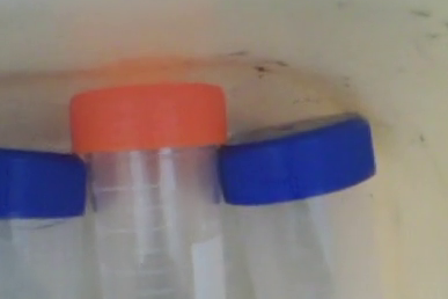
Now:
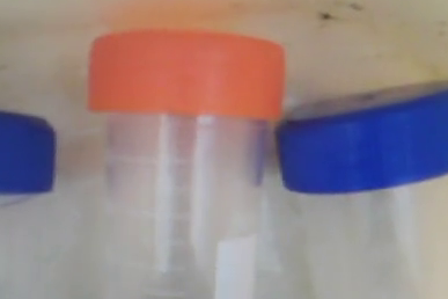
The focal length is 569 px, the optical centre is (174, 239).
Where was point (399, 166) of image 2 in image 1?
[313, 181]
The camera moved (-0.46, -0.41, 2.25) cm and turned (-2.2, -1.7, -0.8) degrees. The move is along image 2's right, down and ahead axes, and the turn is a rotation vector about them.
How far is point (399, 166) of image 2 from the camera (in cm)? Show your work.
Same point in image 1: (313, 181)
Lens distortion: small
Without the rotation = (313, 181) rotated by (2.2, 1.7, 0.8) degrees = (333, 160)
Parallax in x = 333 - 399 = -66 px
Pixels from centre = 333 - 174 = 159 px
Depth = (focal length · move right - pixels from centre · move ahead) / parallax = (569 · (-0.46) - 159 · 2.25) / (-66) = (-261.74 - 357.75) / (-66) = -619.49 / (-66) = 9.4 cm
